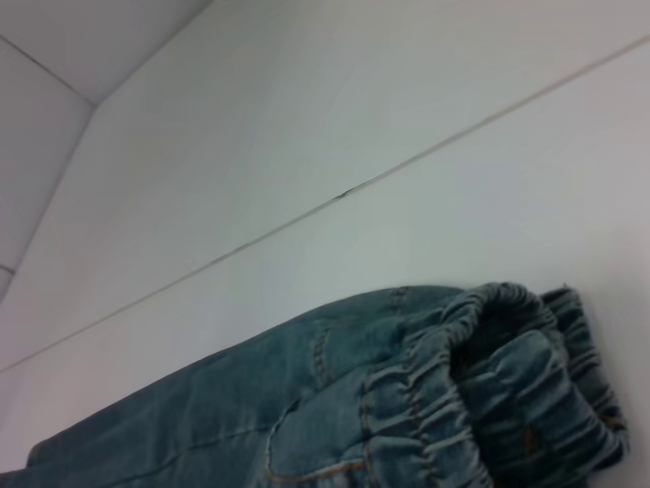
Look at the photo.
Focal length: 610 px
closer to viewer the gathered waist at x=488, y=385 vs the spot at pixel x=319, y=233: The gathered waist at x=488, y=385
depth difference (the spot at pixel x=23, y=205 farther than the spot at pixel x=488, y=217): 682 mm
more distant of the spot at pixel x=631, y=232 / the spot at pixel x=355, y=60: The spot at pixel x=355, y=60
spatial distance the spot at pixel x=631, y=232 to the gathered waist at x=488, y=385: 111 mm
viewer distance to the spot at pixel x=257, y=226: 506 mm
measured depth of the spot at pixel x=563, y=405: 203 mm
